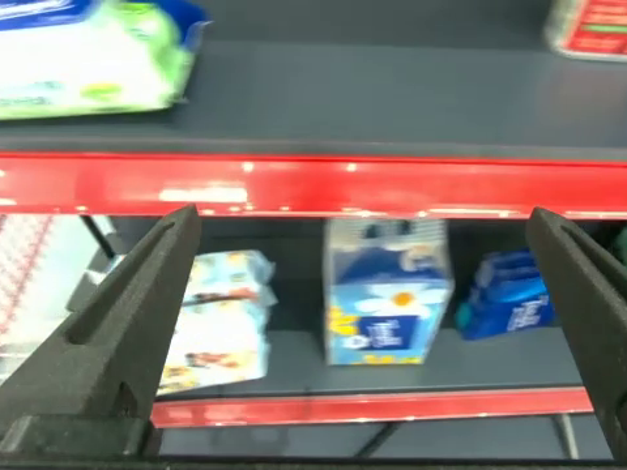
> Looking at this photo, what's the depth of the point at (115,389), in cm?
about 7.9 centimeters
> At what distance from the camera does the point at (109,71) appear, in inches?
about 10.3 inches
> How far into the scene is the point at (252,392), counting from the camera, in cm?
about 60.6 centimeters
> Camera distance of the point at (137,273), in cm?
about 10.1 centimeters
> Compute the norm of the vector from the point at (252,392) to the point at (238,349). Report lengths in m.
about 0.095 meters
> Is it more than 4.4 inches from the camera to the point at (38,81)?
yes
